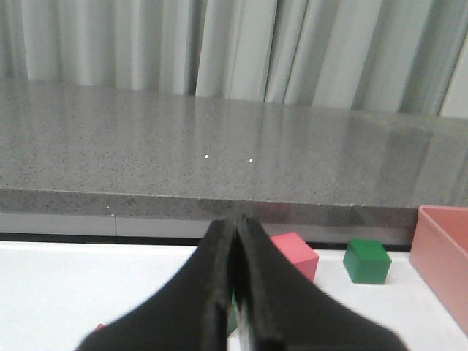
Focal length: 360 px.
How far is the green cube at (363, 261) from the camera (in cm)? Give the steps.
True size ≈ 7.1 cm
Opposite edges: (343, 260), (390, 263)
Size in pixels = sqrt((390 - 343)^2 + (263 - 260)^2) = 47 px
Distance from the camera = focal length * true size / size in pixels = 360 * 7.1 / 47 = 54.4 cm
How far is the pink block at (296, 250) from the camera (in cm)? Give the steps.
True size ≈ 7.0 cm
Opposite edges: (281, 235), (315, 269)
Size in pixels = sqrt((315 - 281)^2 + (269 - 235)^2) = 48 px
Distance from the camera = focal length * true size / size in pixels = 360 * 7.0 / 48 = 52.5 cm
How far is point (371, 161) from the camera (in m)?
0.764
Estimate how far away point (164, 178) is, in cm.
59.7
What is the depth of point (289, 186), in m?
0.615
